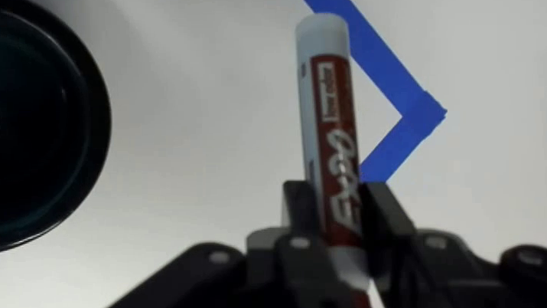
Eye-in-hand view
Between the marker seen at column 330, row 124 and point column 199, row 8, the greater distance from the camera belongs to point column 199, row 8.
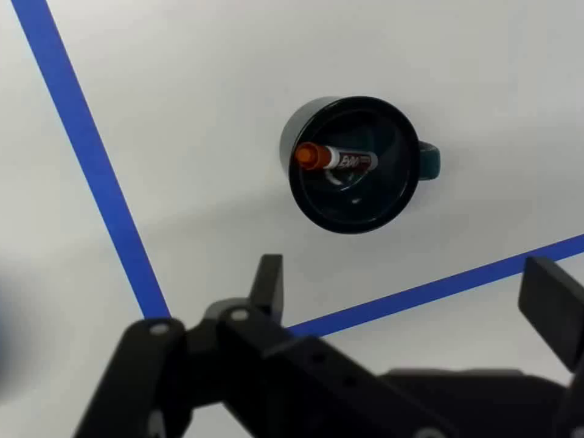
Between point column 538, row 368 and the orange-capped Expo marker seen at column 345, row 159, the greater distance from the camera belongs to point column 538, row 368.
